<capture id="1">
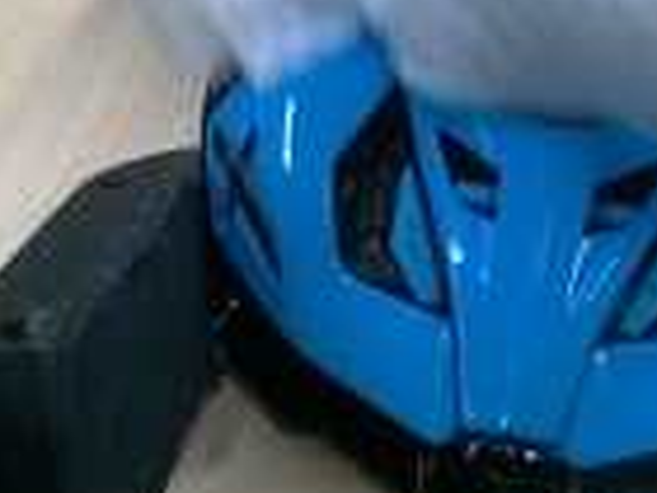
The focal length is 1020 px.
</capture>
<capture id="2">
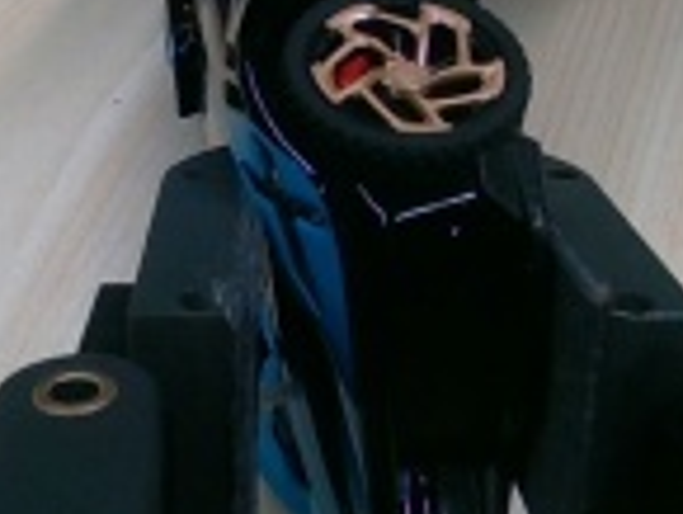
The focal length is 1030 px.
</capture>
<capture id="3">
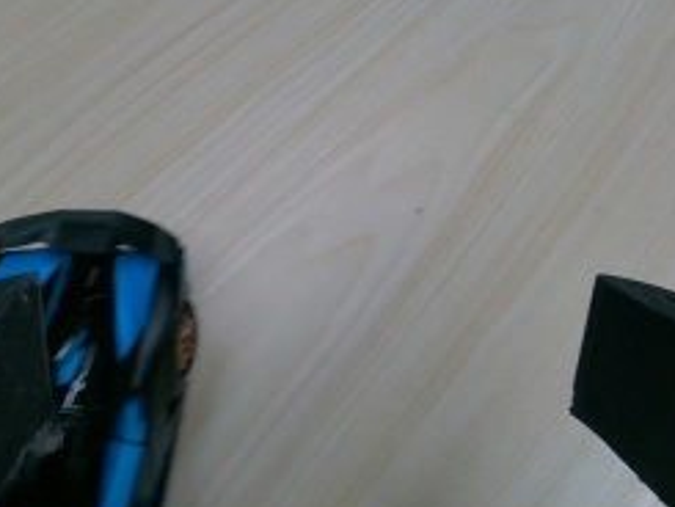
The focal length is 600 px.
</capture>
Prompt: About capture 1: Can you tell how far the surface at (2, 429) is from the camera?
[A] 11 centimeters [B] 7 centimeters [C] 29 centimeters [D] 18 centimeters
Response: [B]

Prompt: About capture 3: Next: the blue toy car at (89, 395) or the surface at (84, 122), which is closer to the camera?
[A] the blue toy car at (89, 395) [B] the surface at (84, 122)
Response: [A]

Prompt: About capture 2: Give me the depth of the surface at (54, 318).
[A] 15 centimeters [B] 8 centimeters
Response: [A]

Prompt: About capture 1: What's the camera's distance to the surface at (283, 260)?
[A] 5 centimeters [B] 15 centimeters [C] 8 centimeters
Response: [C]

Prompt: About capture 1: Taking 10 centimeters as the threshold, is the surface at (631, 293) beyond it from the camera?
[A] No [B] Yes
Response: [A]

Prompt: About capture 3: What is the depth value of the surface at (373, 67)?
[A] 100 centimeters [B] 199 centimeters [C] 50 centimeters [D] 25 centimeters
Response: [D]

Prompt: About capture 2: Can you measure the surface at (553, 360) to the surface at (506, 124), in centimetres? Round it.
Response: 2 centimeters

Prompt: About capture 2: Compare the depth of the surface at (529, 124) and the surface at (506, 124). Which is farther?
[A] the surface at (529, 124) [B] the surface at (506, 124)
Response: [A]

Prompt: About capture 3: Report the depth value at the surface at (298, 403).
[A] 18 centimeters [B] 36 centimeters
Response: [A]

